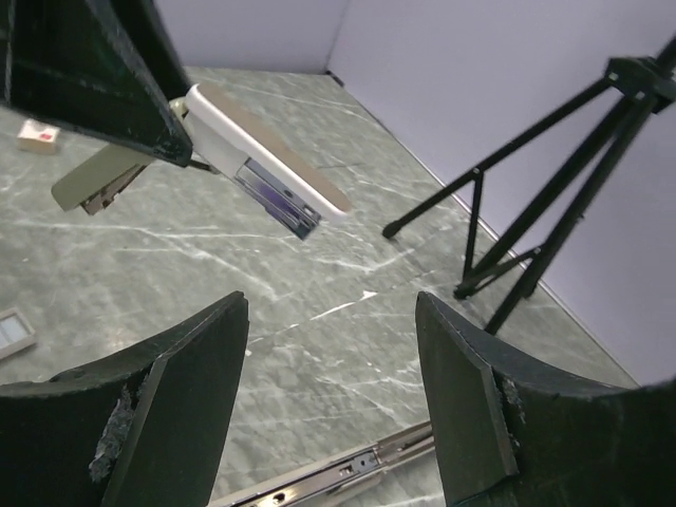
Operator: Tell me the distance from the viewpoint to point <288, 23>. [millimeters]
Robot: It's roughly 786 millimeters from the lens.
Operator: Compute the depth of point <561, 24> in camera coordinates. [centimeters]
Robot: About 55.8 centimeters from the camera.
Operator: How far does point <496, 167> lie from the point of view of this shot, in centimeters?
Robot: Roughly 67.8 centimeters.
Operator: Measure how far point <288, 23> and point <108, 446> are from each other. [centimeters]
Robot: About 86.1 centimeters apart.
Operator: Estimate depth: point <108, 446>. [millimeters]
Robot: Point <108, 446> sits about 64 millimeters away.
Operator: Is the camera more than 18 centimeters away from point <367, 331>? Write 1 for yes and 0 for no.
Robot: 1
